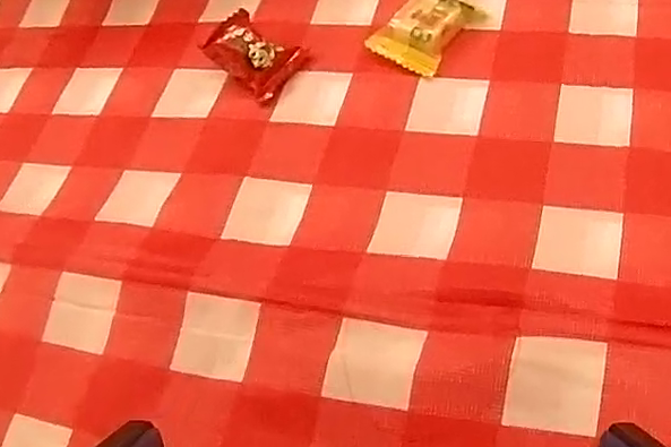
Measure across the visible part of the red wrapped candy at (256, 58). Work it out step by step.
True span ~ 3.7 cm
Opposite edges: (215, 29), (288, 80)
Apparent span = sqrt((288 - 215)**2 + (80 - 29)**2) = 89 px
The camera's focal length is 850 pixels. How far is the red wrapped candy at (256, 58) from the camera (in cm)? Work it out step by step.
Distance = focal length * true span / apparent span = 850 * 3.7 / 89 = 35.3 cm
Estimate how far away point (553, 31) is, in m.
0.331
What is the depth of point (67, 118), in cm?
36.0
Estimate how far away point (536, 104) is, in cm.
31.1
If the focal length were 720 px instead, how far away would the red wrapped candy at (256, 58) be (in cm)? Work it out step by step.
Distance = focal length * true span / apparent span = 720 * 3.7 / 89 = 29.9 cm
